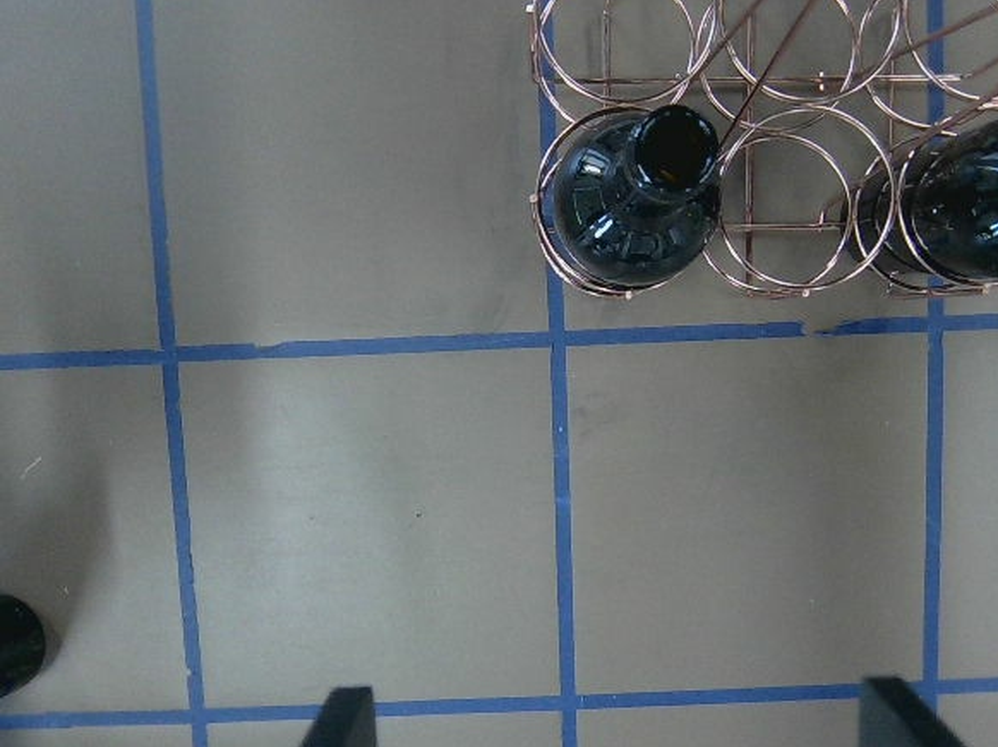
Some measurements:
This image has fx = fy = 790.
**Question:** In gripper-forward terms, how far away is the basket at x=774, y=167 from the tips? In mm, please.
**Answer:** 342 mm

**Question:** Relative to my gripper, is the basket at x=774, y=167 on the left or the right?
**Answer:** right

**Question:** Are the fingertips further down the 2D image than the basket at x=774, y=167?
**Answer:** yes

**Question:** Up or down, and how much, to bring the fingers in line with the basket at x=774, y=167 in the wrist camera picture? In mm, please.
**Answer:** 175 mm up

